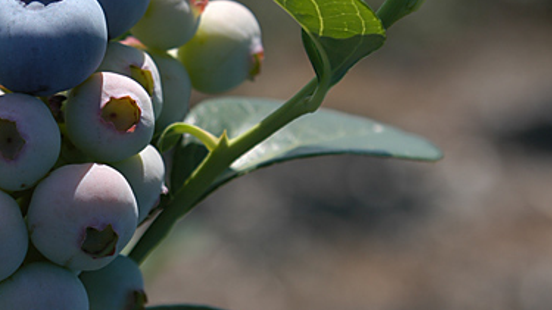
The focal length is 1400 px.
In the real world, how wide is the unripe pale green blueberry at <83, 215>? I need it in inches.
0.5

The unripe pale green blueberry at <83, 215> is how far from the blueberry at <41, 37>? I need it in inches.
0.8

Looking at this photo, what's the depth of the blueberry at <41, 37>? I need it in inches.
6.2

